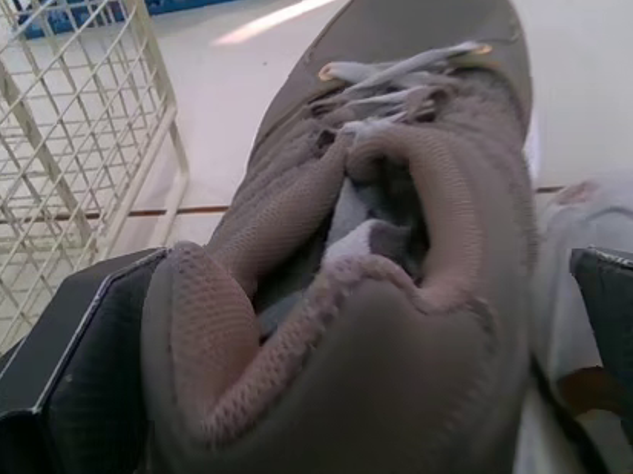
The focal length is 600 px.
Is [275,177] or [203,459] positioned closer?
[203,459]

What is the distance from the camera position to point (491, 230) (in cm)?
8.8

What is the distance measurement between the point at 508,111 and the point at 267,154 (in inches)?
2.08

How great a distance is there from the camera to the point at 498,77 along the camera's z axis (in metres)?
0.14

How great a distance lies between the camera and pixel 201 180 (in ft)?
0.82

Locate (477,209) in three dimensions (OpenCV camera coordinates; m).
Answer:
(0.023, -0.004, 0.089)

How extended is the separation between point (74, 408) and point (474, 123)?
85 millimetres

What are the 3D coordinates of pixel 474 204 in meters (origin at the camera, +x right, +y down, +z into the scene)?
(0.023, -0.005, 0.089)

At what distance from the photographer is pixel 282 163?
0.11m

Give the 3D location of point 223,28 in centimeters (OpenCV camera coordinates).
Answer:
(-5.9, -13.0, 37.3)

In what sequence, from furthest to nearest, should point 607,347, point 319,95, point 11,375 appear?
1. point 319,95
2. point 607,347
3. point 11,375

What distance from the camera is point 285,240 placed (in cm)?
9.5

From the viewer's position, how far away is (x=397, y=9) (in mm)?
159

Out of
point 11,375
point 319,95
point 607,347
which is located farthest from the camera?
point 319,95

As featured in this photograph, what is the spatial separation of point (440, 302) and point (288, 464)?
26mm

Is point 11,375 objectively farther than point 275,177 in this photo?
No

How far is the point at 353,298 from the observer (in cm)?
6.5

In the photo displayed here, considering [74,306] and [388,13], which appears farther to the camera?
[388,13]

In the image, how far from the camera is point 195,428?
68mm

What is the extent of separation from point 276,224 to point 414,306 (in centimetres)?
3.4

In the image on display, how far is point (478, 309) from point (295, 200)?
0.119 feet

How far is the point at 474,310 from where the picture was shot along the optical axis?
0.08m
